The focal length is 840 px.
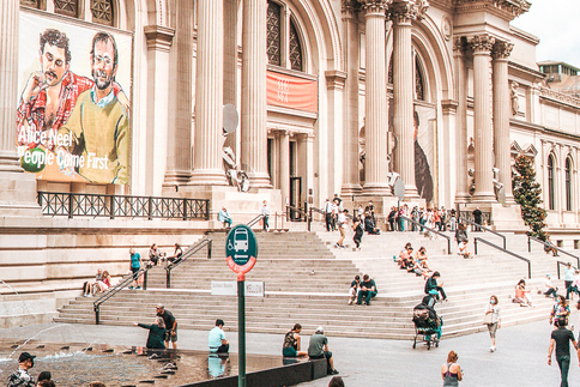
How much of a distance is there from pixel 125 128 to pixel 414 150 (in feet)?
65.4

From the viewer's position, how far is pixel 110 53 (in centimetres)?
3097

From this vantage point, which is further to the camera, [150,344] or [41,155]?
[41,155]

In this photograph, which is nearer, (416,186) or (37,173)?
(37,173)

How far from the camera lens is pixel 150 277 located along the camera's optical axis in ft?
90.1

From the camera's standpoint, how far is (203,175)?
31.8 metres

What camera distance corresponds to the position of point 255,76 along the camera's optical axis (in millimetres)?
34546

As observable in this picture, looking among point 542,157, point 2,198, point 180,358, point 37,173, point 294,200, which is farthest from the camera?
point 542,157

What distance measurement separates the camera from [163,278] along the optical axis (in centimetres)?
2737

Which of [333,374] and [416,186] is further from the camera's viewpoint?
[416,186]

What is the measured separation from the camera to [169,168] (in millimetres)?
32708

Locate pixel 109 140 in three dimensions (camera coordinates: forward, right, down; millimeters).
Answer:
(30718, -6587, -1927)

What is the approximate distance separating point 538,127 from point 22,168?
4658cm

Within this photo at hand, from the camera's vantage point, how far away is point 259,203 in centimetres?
3284

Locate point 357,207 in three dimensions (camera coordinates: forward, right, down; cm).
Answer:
(4082, 330, 70)

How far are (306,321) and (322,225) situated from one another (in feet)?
48.4

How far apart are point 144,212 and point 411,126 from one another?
18757mm

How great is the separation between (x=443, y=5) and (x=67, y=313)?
3424 cm

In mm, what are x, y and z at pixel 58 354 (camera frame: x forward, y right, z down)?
(17254, -4735, 3279)

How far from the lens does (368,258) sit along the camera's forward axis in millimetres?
28926

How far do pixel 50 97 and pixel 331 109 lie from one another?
1755cm

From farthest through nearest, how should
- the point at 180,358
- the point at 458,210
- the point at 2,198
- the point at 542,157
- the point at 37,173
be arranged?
the point at 542,157, the point at 458,210, the point at 37,173, the point at 2,198, the point at 180,358

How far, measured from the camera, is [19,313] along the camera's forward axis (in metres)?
23.4
